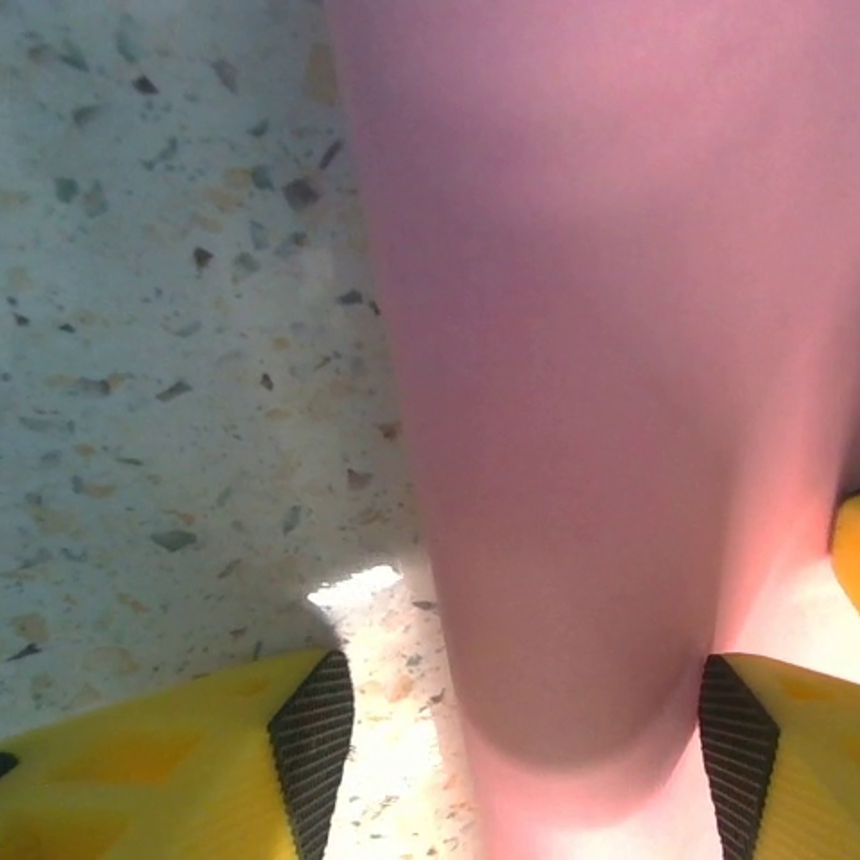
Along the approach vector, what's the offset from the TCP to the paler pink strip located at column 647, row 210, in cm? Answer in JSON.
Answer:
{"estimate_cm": 2.0}
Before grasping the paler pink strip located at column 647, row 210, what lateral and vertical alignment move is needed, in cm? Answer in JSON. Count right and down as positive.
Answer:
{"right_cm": 1.4, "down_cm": -5.8}
